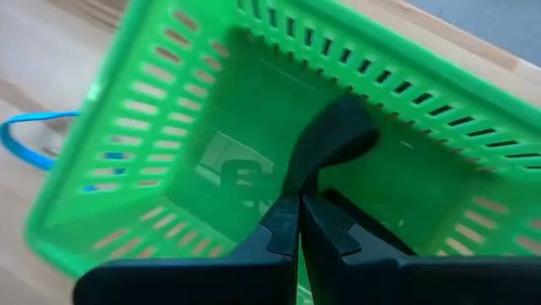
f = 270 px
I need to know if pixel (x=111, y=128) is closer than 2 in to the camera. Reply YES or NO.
NO
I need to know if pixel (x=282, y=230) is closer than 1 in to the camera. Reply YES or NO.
NO
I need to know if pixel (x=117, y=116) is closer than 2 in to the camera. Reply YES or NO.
NO
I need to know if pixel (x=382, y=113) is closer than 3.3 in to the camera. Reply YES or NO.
NO
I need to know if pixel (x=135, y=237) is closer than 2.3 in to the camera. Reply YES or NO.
NO
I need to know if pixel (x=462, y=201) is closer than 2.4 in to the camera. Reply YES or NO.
NO
